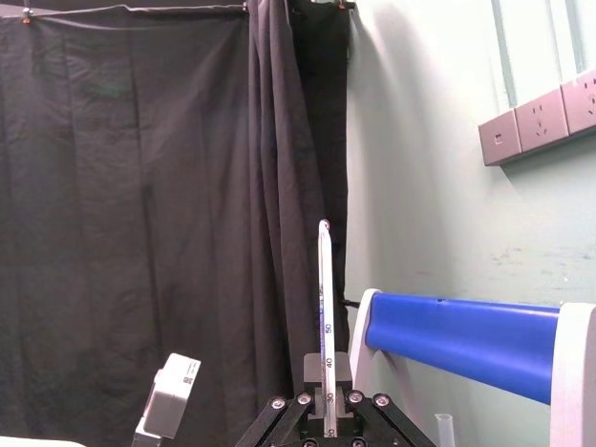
Of the spot at pixel 520,321 and the wall near 425,233, the camera is farther from the wall near 425,233.
Relative to the camera, the spot at pixel 280,171 sits at a depth of 94.6 cm.
In terms of distance to the camera, between the spot at pixel 217,418 and the spot at pixel 547,280 the larger belongs to the spot at pixel 217,418.
The spot at pixel 392,16 is at a depth of 108.1 cm.
Relative to the spot at pixel 513,39, the spot at pixel 211,225 is further back by 43.3 cm.
The segment joining the spot at pixel 513,39 and the wall near 425,233 has a length of 47.7 cm.
The spot at pixel 280,171 and the spot at pixel 217,418 are 72.3 cm apart.
